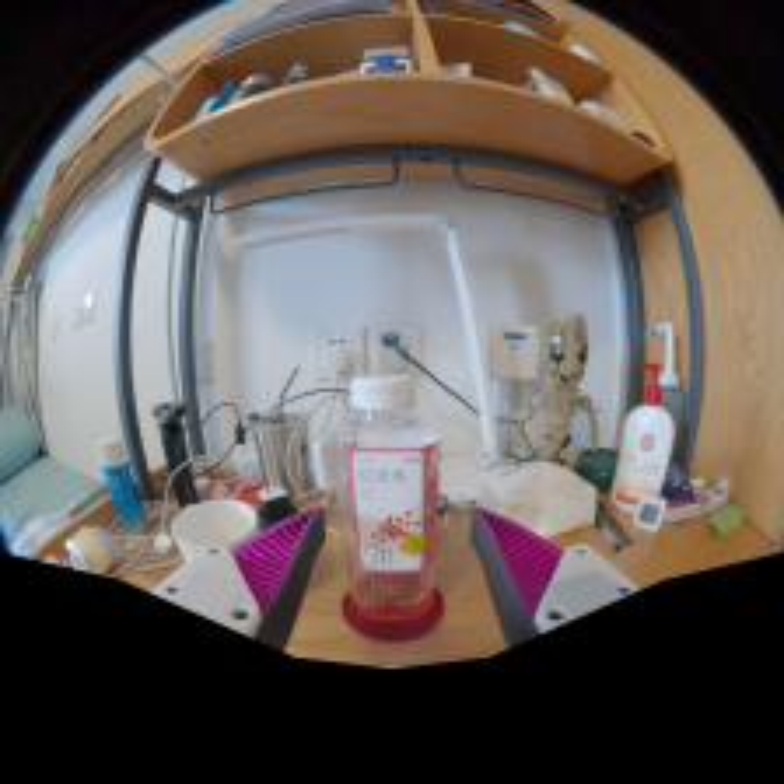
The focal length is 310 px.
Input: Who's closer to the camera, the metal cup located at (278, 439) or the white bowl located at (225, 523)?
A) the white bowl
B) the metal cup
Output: A
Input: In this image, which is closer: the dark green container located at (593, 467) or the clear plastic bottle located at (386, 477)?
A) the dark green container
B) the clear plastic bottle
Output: B
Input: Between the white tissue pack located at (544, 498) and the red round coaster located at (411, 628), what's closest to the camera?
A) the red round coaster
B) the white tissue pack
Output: A
